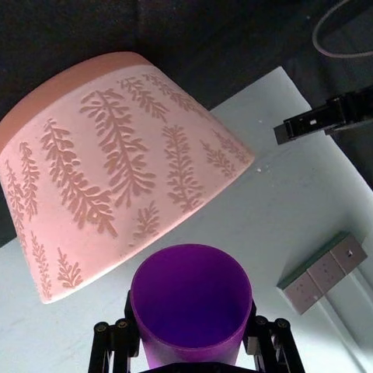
the pale pink bowl at column 106, row 179 width (real) = 0.098 m
